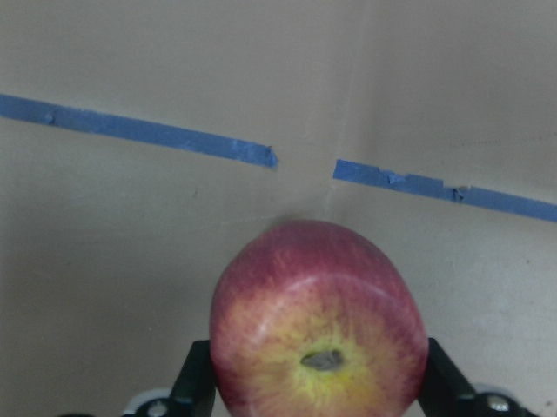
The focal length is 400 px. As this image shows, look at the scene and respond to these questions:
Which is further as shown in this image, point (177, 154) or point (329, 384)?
point (177, 154)

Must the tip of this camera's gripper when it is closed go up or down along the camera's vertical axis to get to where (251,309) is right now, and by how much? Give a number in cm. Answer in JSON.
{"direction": "up", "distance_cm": 2.1}

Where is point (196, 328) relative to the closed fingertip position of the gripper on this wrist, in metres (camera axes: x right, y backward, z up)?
(-0.054, -0.039, -0.001)

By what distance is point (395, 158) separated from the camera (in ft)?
0.677

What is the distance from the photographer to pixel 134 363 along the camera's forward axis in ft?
0.645

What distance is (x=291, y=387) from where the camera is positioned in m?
0.146

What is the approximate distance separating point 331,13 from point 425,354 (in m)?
0.157

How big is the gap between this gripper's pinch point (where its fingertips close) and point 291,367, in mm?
16

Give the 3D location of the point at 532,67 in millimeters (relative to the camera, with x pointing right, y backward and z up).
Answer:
(133, -213, 76)

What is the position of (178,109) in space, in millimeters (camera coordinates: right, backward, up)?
(-48, -188, 47)

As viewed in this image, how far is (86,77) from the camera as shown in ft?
0.594

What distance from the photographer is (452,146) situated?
0.211m

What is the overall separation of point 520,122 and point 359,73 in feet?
0.306

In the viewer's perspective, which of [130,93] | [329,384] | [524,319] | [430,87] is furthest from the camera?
[524,319]

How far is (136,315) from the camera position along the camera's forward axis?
0.195 metres

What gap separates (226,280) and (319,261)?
42 mm

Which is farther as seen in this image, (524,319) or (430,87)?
(524,319)

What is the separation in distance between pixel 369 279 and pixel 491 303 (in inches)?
4.45

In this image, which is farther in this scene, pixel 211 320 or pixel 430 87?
pixel 430 87

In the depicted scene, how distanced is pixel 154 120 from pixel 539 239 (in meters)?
0.213

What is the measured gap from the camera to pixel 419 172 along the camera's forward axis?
209mm

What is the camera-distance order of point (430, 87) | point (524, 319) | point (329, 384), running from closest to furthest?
point (329, 384), point (430, 87), point (524, 319)

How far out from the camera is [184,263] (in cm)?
19.6

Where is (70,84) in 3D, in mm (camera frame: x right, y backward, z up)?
(-94, -180, 56)

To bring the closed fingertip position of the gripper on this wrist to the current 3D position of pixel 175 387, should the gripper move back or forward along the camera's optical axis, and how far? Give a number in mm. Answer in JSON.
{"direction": "back", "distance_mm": 42}

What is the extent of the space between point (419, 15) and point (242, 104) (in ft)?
0.328

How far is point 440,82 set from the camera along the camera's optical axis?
20.6 cm
